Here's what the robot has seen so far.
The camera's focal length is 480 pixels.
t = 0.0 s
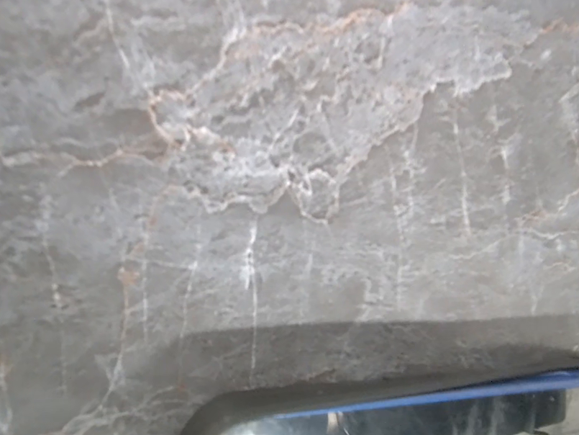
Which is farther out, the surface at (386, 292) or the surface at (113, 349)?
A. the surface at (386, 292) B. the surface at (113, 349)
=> A.
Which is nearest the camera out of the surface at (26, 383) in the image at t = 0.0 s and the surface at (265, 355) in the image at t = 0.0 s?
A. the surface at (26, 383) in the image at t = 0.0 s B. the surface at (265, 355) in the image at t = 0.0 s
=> A.
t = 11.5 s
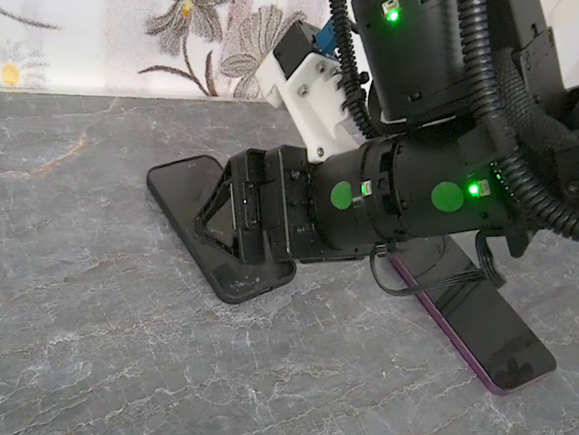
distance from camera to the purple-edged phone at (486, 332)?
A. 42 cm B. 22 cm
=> A.
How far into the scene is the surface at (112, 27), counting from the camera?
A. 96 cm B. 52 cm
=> B.
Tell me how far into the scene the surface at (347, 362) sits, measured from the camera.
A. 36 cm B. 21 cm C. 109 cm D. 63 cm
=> A.
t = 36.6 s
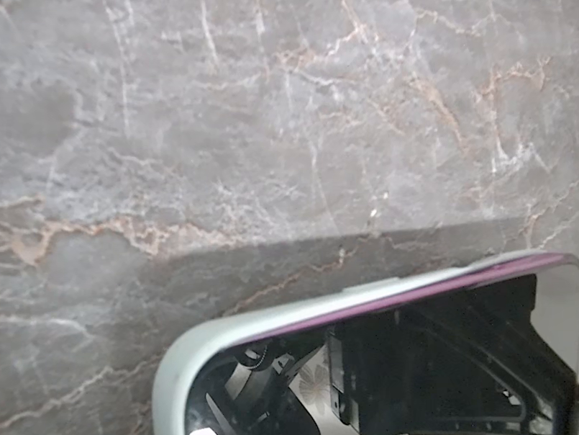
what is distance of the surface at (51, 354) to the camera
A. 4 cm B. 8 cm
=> B.
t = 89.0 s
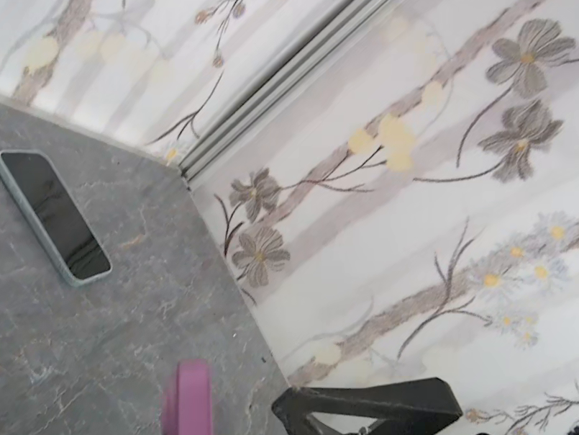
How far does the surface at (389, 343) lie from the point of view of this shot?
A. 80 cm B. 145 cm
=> A.
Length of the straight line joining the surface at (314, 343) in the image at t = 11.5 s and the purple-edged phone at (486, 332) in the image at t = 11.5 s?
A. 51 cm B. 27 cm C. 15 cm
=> C.
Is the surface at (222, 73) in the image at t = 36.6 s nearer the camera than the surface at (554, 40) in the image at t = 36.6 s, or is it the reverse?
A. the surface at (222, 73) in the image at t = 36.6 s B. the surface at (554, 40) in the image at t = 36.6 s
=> A.
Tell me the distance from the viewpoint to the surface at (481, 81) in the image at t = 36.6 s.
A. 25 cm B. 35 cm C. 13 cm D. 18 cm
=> D.
